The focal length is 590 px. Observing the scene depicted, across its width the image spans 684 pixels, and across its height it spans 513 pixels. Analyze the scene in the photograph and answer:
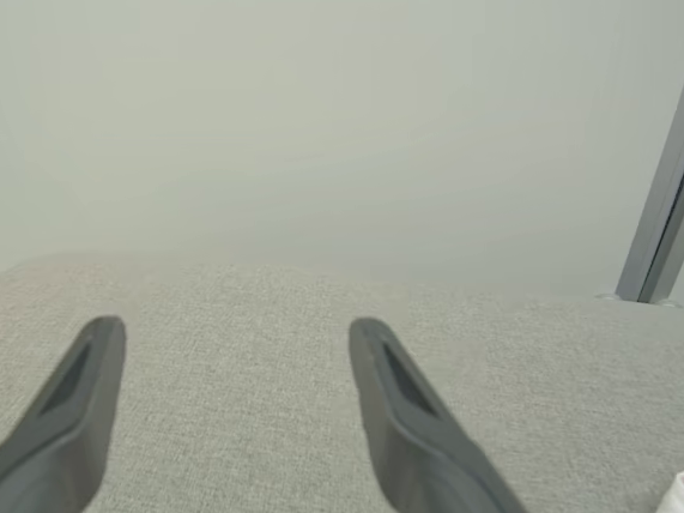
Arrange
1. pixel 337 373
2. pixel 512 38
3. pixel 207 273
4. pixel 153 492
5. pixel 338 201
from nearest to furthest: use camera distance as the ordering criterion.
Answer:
pixel 153 492 → pixel 337 373 → pixel 207 273 → pixel 512 38 → pixel 338 201

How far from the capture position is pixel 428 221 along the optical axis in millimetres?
780

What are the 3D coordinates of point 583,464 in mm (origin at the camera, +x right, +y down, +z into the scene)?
(114, 100, 292)

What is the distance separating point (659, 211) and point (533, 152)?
16.6cm

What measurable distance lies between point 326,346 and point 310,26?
0.463 m

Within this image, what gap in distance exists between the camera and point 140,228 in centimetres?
82.9

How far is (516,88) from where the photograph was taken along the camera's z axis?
2.325 feet

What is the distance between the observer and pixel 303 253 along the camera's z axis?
0.815m

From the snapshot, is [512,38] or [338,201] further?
[338,201]

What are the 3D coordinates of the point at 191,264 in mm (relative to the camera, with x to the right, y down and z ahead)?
(-129, 7, 488)

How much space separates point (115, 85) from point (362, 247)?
38.9cm

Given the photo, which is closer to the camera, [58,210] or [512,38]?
[512,38]

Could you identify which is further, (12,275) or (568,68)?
(568,68)

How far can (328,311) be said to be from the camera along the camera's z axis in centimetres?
42.0

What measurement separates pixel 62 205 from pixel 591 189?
0.706m

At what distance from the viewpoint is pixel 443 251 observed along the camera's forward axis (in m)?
0.794

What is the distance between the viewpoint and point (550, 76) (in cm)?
70.1

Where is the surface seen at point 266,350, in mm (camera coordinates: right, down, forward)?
(-47, 59, 361)

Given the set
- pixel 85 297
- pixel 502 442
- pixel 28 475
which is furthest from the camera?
pixel 85 297

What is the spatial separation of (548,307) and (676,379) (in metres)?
0.111

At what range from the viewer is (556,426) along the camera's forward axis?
31.7cm

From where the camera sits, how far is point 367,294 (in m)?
0.455

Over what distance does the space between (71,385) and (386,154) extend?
2.263 ft
